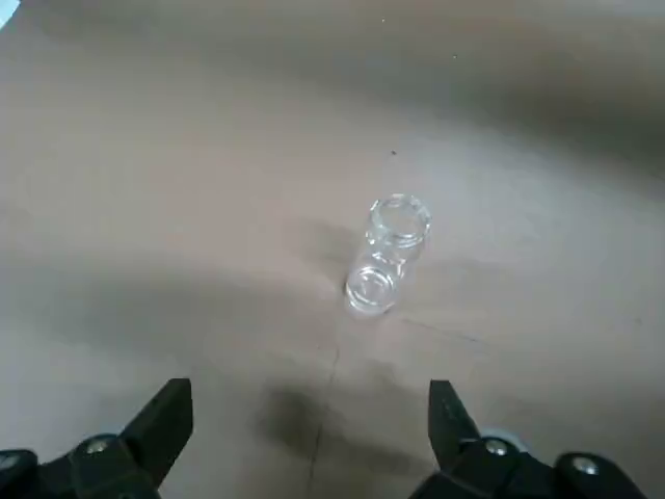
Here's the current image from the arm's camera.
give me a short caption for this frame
Clear glass container below robot gripper
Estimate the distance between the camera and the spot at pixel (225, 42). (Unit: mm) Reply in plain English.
The depth is 308 mm.
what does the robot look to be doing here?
Probably reaching to pick something up
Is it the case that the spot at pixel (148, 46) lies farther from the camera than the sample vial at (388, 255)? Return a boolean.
True
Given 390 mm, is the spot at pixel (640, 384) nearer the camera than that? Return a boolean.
True
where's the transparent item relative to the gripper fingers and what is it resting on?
It's on the plain pale surface, ahead of the gap between the two black fingers.
